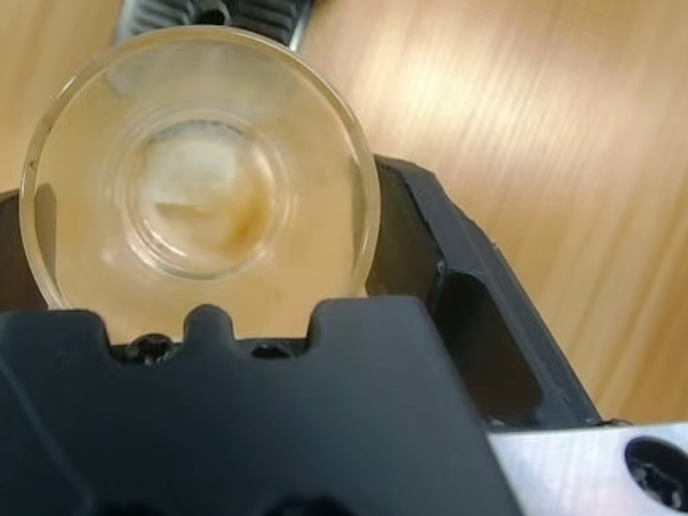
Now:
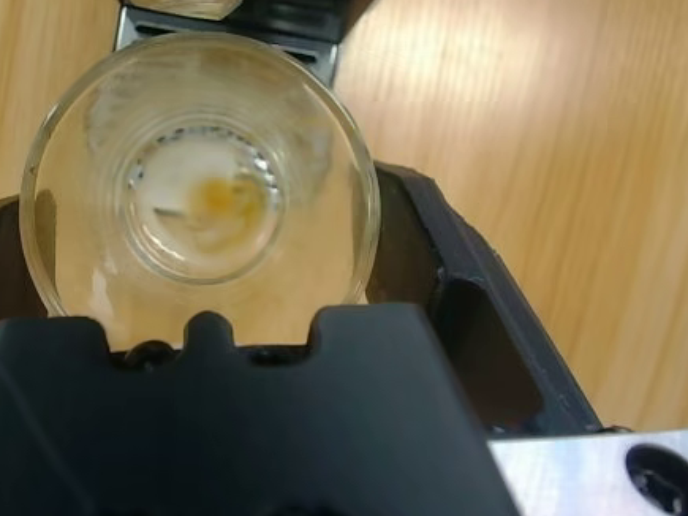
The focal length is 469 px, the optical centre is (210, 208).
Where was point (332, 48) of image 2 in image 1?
[306, 9]
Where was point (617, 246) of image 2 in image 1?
[543, 221]
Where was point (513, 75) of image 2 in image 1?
[466, 60]
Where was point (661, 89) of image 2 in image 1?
[602, 88]
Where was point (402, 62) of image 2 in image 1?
[372, 37]
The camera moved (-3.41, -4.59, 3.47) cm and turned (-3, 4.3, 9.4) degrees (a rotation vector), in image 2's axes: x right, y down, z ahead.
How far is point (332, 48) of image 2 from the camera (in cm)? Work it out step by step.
Same point in image 1: (306, 9)
Lens distortion: small
Without the rotation = (306, 9) rotated by (3, -4.3, -9.4) degrees = (236, -29)
Shift in x = 236 − 332 = -96 px
Pixels from centre = 236 − 210 = 26 px
Depth = (focal length × move right − pixels from centre × move ahead) / shift = (469 × (-3.41) − 26 × 3.47) / (-96) = (-1599.29 − 90.22) / (-96) = -1689.51 / (-96) = 17.6 cm
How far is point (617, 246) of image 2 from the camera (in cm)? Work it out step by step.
Same point in image 1: (543, 221)
Lens distortion: small
Without the rotation = (543, 221) rotated by (3, -4.3, -9.4) degrees = (489, 147)
Shift in x = 489 − 617 = -128 px
Pixels from centre = 489 − 210 = 279 px
Depth = (focal length × move right − pixels from centre × move ahead) / shift = (469 × (-3.41) − 279 × 3.47) / (-128) = (-1599.29 − 968.13) / (-128) = -2567.42 / (-128) = 20.1 cm
